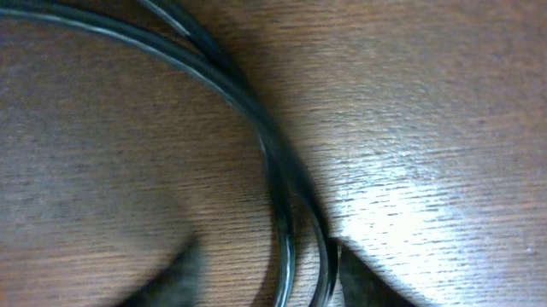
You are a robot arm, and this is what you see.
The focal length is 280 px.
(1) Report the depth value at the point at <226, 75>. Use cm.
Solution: 7.5 cm
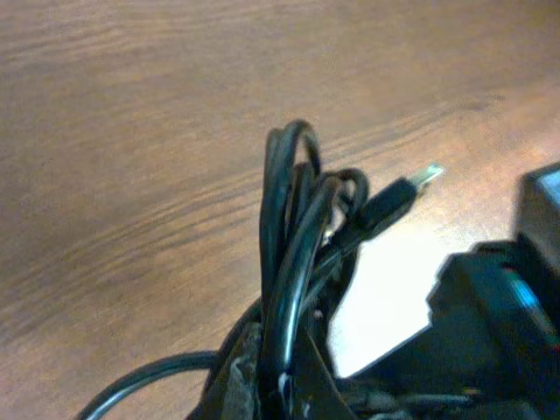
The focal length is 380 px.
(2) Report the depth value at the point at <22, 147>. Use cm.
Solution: 26.0 cm
